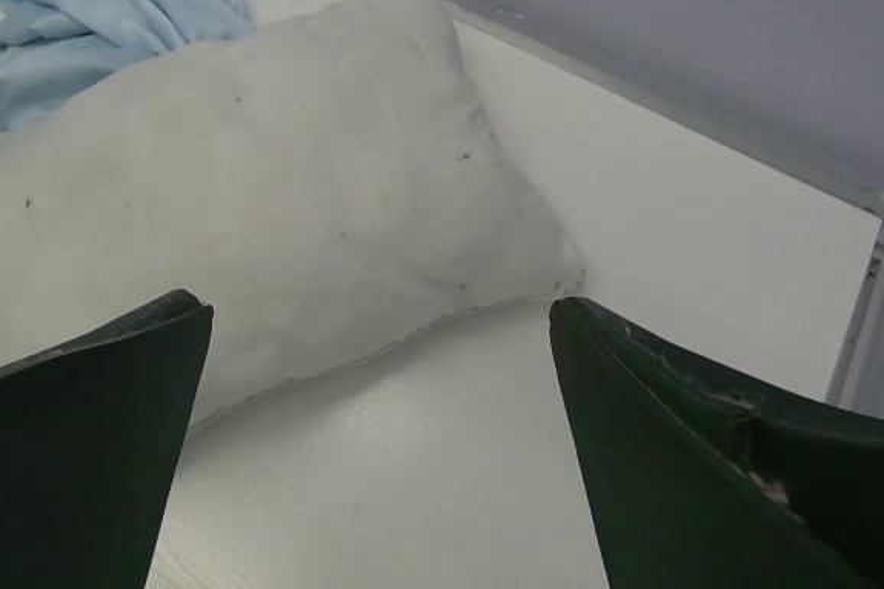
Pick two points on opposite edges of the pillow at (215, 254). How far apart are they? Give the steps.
True size ≈ 25.9 cm
Opposite edges: (152, 60), (260, 390)
Size in pixels = √((260 − 152)² + (390 − 60)²) = 347 px
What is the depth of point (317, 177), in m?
0.413
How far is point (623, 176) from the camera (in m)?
0.626
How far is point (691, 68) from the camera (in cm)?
63.3
